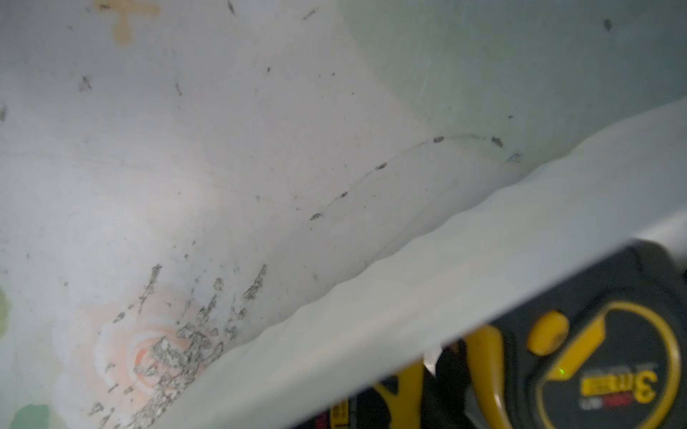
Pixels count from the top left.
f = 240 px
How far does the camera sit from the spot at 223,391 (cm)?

8.3 centimetres.

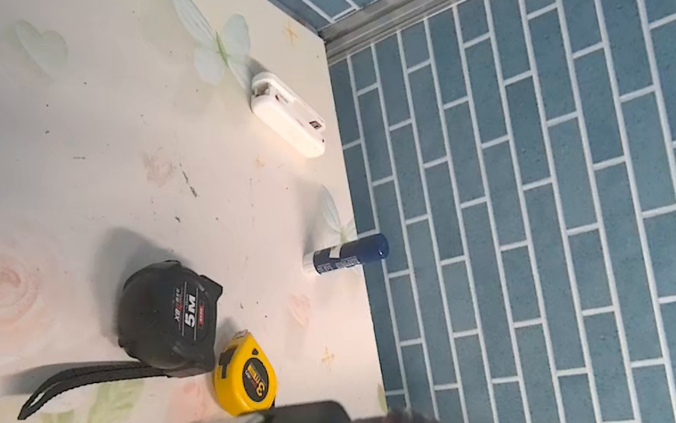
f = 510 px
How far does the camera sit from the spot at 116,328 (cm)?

36.0 centimetres.

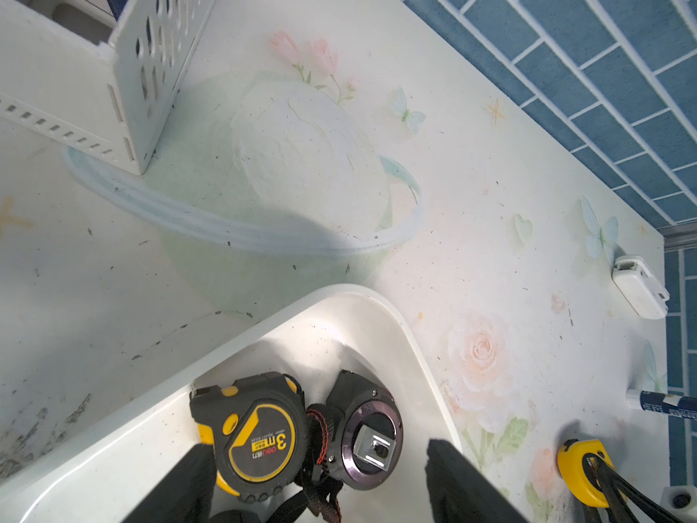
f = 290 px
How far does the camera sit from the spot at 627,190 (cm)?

57.1 centimetres.

